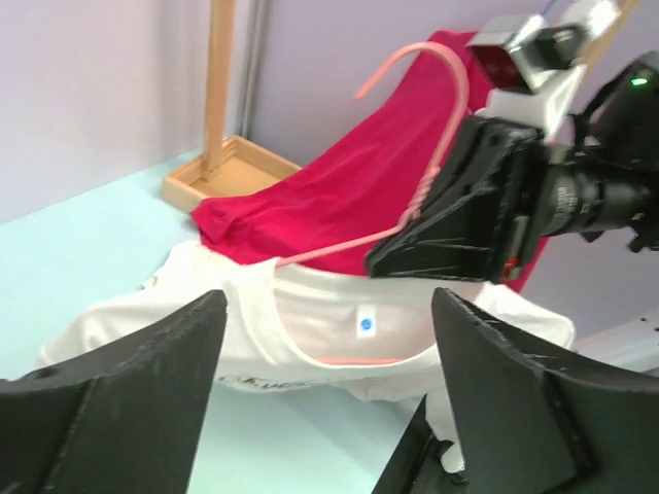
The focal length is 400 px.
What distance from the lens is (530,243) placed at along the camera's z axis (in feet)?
0.830

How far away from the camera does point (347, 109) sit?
2.805ft

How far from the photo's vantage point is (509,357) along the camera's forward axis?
8.6cm

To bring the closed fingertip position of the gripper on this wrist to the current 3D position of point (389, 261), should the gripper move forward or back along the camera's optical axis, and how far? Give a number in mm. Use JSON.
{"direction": "forward", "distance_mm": 113}

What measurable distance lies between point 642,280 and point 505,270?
611 millimetres

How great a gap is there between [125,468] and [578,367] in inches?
3.54

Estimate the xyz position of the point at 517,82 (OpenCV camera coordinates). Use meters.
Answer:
(0.111, -0.101, 0.241)

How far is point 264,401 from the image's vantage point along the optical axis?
56.4 cm

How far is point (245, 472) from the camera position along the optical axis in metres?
0.496

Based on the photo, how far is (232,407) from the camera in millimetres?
547

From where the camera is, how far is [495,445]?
0.311ft

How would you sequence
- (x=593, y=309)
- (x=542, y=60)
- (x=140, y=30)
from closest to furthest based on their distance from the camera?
(x=542, y=60) < (x=140, y=30) < (x=593, y=309)

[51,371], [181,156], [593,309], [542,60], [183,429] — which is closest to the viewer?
[51,371]

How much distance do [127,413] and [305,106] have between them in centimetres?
90.0

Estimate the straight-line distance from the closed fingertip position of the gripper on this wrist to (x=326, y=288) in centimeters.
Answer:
13.8

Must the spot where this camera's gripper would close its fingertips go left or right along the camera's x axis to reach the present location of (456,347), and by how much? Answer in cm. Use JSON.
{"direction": "right", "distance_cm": 4.0}

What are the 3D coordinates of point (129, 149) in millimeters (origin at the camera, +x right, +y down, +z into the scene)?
(-393, -194, 770)

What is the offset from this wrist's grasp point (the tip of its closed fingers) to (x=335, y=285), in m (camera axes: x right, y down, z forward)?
(0.003, 0.007, 0.136)

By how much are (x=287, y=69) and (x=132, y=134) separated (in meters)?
0.354

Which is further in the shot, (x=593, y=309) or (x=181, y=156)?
(x=181, y=156)

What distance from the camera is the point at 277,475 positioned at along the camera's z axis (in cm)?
50.4

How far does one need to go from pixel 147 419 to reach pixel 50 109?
0.697m

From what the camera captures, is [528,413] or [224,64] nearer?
[528,413]

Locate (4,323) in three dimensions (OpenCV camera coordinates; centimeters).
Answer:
(-44.6, 10.0, 54.1)

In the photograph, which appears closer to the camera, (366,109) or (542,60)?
(542,60)

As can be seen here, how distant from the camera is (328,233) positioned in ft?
2.424

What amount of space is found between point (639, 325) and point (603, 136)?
33.4 centimetres
